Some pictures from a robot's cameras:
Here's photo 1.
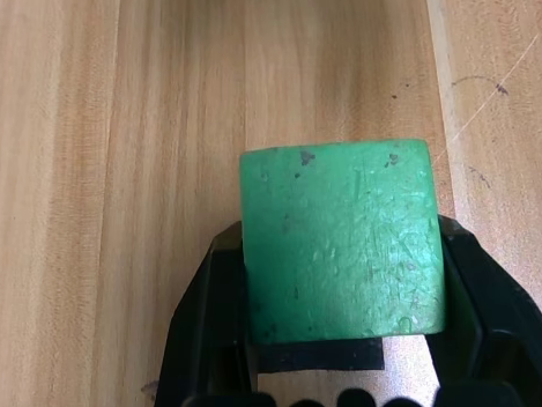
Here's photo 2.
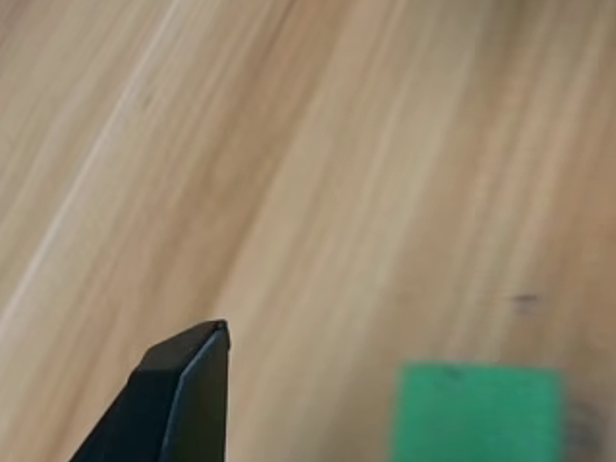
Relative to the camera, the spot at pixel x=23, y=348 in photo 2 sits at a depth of 29 centimeters.
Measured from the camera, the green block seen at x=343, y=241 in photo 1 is 10 centimeters away.
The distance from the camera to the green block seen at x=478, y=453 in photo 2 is 22 centimeters.
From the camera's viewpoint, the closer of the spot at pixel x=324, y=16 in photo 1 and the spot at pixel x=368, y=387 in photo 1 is the spot at pixel x=368, y=387 in photo 1.
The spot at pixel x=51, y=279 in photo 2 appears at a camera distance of 30 centimeters.
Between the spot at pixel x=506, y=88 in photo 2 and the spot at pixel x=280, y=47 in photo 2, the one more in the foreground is the spot at pixel x=506, y=88 in photo 2.
